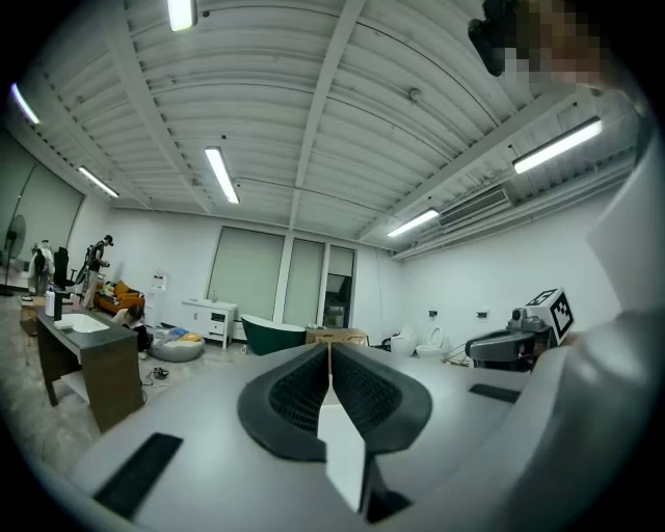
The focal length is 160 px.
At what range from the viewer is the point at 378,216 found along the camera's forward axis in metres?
3.047

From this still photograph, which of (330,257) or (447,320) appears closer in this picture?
(447,320)

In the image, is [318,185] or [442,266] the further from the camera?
[442,266]

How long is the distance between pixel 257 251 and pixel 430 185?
11.815ft

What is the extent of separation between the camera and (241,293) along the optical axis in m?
3.228

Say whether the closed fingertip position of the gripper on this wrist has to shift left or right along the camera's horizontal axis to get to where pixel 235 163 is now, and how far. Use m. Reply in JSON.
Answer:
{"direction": "left", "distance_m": 1.391}

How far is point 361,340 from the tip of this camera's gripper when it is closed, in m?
2.642

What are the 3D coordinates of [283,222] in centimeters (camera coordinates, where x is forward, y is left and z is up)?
(347.6, 104.9, 103.7)

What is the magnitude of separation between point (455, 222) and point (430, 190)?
1061 mm

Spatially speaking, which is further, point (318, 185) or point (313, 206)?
point (313, 206)

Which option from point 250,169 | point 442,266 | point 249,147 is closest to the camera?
point 249,147

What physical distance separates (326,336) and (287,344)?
0.772 metres

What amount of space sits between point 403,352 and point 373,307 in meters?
1.357

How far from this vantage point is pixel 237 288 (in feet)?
10.546

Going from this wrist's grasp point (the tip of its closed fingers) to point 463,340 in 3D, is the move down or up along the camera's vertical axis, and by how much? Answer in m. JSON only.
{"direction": "down", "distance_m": 1.363}

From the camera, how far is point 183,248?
9.278 feet

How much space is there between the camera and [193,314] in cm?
233.7

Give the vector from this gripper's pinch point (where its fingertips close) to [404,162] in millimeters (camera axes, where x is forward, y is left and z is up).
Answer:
(1547, -966, 1394)

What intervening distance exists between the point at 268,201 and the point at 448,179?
118.41 inches

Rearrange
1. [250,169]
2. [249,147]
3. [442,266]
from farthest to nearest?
[442,266], [250,169], [249,147]

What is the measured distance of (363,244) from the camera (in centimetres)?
423.4

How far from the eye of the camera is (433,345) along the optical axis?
2635mm

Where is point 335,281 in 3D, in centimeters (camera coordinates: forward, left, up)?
(401.3, -17.4, -35.5)

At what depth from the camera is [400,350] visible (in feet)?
10.276

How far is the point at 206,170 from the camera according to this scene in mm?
1940

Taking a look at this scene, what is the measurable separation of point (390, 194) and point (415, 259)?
94.39 inches

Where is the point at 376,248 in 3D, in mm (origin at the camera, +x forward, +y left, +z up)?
(4329, -1380, 532)
